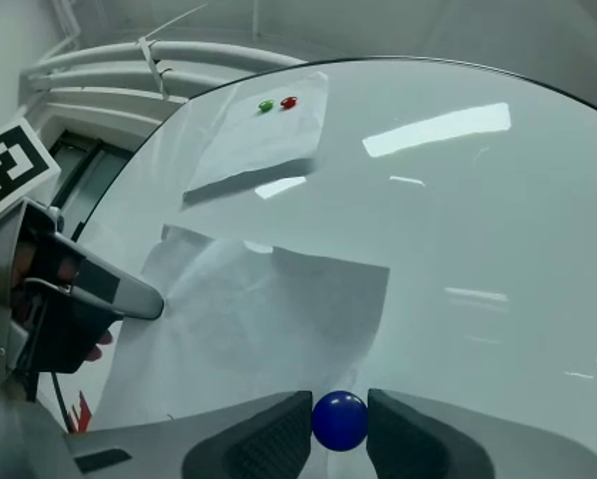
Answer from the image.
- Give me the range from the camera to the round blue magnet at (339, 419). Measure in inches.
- Approx. 3.2 inches
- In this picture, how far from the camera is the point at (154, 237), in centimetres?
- Approx. 29.7 centimetres
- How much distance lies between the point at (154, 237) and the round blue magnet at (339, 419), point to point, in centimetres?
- Approx. 32.6 centimetres
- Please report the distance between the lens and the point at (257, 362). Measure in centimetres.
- Approx. 13.8 centimetres
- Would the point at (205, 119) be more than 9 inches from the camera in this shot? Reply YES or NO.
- YES
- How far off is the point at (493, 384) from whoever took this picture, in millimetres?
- Approx. 77 millimetres
